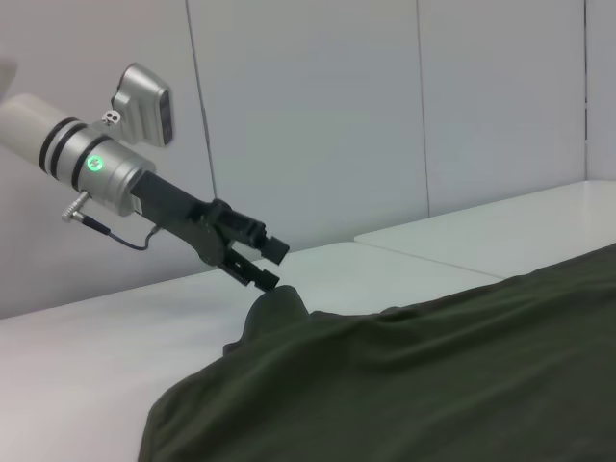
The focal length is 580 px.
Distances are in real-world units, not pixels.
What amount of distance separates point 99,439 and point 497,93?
880 millimetres

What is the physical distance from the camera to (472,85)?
1006 millimetres

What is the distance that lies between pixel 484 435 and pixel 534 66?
0.876 meters

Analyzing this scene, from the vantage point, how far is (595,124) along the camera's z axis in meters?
1.136

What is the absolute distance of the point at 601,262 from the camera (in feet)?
2.166

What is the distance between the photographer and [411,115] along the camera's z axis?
96.2cm

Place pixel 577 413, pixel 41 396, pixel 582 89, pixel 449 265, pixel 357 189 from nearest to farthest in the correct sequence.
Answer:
1. pixel 577 413
2. pixel 41 396
3. pixel 449 265
4. pixel 357 189
5. pixel 582 89

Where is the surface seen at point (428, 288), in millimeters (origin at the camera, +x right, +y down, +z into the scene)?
(127, 62, 641)

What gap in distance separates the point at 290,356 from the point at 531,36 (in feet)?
2.740

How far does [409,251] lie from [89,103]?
17.94 inches

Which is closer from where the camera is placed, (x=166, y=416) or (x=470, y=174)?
(x=166, y=416)

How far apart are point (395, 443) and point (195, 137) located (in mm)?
551

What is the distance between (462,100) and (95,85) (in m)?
0.595

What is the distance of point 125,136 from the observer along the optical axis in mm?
599

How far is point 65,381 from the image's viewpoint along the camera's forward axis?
19.67 inches

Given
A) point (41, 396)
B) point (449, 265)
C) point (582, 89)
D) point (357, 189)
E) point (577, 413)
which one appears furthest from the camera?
point (582, 89)

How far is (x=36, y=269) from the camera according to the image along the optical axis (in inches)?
28.31

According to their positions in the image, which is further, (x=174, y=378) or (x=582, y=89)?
(x=582, y=89)

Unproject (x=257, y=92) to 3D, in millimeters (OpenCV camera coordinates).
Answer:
(-79, -197, 829)

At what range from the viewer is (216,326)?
1.939 ft

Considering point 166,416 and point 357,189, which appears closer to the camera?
point 166,416

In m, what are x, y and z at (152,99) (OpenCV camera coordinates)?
(-0.157, -0.129, 0.573)

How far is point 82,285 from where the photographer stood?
0.748 m
